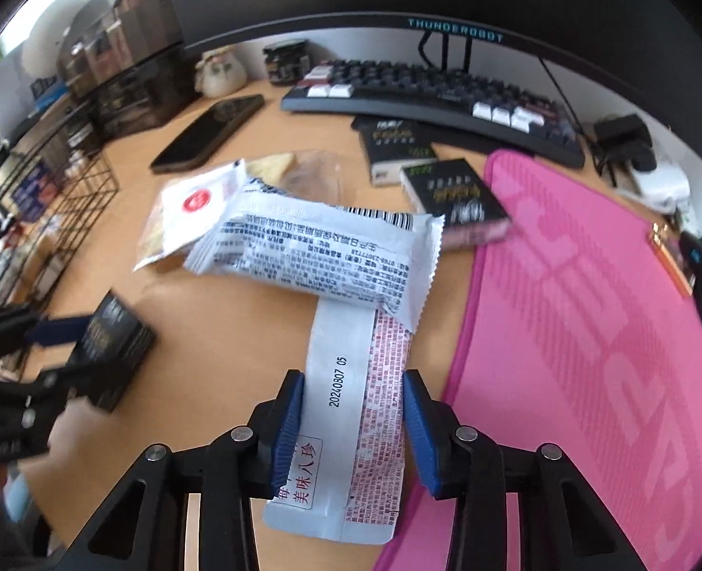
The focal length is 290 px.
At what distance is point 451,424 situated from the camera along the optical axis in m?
0.079

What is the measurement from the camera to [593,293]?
0.448 ft

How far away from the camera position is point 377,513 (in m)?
0.089

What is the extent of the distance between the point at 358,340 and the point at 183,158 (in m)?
0.252

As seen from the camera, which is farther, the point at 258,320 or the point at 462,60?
the point at 462,60

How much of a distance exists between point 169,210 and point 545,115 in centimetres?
34.6

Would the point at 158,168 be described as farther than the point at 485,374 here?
Yes

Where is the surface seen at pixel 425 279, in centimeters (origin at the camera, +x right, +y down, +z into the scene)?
(3.3, -0.3, 12.7)

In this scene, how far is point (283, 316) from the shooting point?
5.84 inches

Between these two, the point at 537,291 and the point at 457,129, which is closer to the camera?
the point at 537,291

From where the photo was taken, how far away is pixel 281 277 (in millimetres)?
124

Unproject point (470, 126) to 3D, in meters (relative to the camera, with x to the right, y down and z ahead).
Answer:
(0.108, -0.145, 0.222)

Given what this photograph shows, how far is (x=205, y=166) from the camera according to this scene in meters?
0.238

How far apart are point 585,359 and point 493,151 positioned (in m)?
0.182

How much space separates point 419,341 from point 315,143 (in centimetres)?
19.1

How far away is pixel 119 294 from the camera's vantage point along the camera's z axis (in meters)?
0.167

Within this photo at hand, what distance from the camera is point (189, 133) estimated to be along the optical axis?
268 mm

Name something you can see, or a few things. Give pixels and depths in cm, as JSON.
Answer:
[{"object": "white packet", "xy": [351, 411], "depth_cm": 11.1}]
